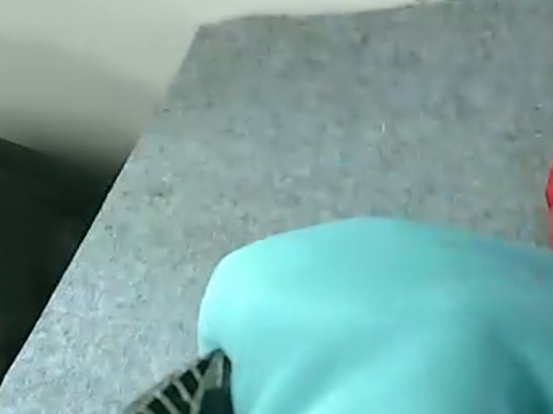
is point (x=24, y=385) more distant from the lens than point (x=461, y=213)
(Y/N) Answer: Y
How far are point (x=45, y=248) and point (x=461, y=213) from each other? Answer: around 36.1 centimetres
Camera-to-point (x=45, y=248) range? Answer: around 59.8 centimetres
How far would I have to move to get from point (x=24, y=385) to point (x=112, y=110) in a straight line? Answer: around 37.1 centimetres
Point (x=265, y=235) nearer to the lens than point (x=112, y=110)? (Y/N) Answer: Y
